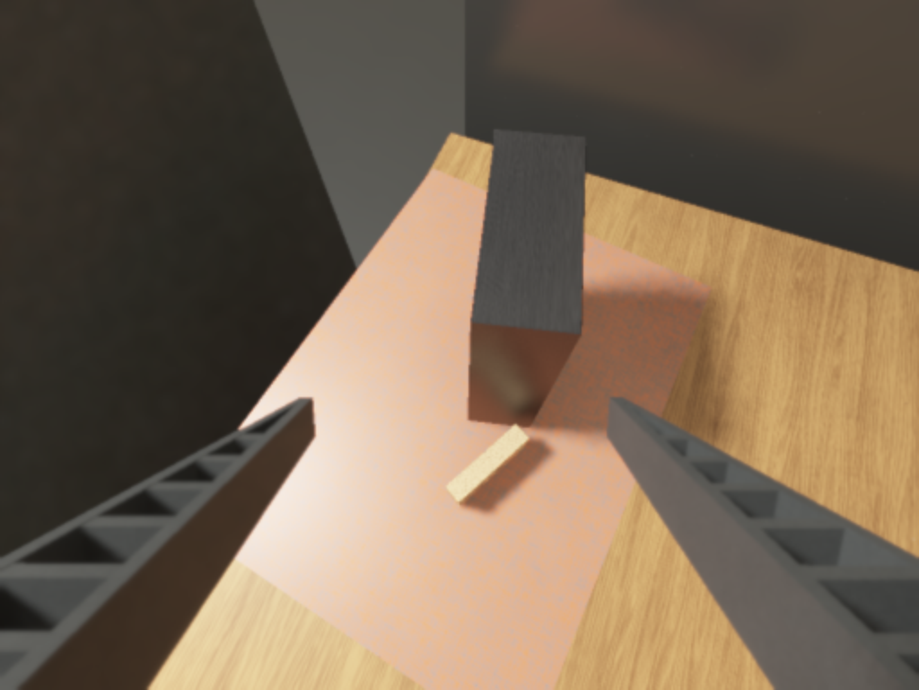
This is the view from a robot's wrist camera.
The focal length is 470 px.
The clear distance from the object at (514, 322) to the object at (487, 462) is 0.9 cm.
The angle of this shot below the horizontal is 67 deg.
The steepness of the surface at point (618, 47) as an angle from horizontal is 90 deg.
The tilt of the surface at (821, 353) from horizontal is 0 deg.
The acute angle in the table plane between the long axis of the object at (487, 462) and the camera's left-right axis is 41 deg.
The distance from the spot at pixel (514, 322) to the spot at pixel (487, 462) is 20.8 cm.
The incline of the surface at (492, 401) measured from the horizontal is 90 deg.
